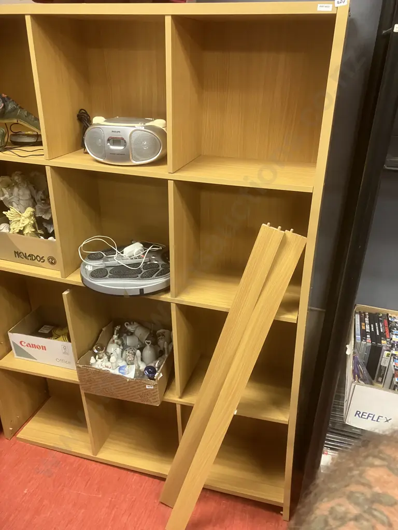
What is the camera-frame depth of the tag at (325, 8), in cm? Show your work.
Opposite edges: (317, 7), (332, 7)
Physical size parallel to the image plane: about 3.5 cm
Apparent size = 332 - 317 = 15 px
Focal length: about 430 px
Depth = focal length * physical size / apparent size = 430 * 3.5 / 15 = 100.3 cm
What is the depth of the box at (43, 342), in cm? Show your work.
Opposite edges: (8, 338), (69, 338)
Physical size parallel to the image plane: about 27.6 cm
Apparent size = 69 - 8 = 61 px
Depth = focal length * physical size / apparent size = 430 * 27.6 / 61 = 194.6 cm
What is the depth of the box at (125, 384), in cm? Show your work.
Opposite edges: (79, 359), (163, 399)
Physical size parallel to the image plane: about 36.5 cm
Apparent size = sqrt((163 - 79)^2 + (399 - 359)^2) = 93 px
Depth = focal length * physical size / apparent size = 430 * 36.5 / 93 = 168.8 cm
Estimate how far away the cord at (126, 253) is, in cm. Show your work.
Opposite edges: (78, 254), (159, 261)
Physical size parallel to the image plane: about 29.4 cm
Apparent size = sqrt((159 - 78)^2 + (261 - 254)^2) = 81 px
Depth = focal length * physical size / apparent size = 430 * 29.4 / 81 = 156.1 cm
